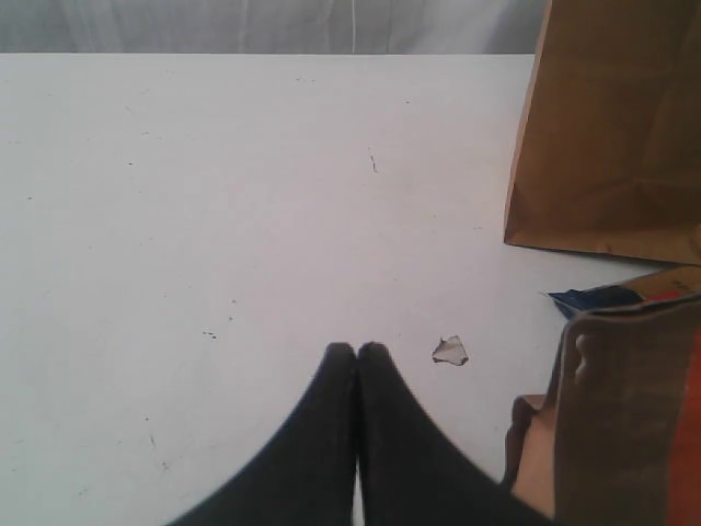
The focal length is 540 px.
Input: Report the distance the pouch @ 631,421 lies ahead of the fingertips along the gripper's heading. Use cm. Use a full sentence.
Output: The pouch @ 631,421 lies ahead of the gripper tips, along the gripper axis, by 1.6 cm.
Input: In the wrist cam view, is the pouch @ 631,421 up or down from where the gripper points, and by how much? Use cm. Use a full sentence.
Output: On the wrist cam picture, the pouch @ 631,421 is away from where the fingers aim, vertically, by 2.3 cm down.
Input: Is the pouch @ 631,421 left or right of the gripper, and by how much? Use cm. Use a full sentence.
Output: Relative to the jaws, the side-to-side position of the pouch @ 631,421 is 7.2 cm to the right.
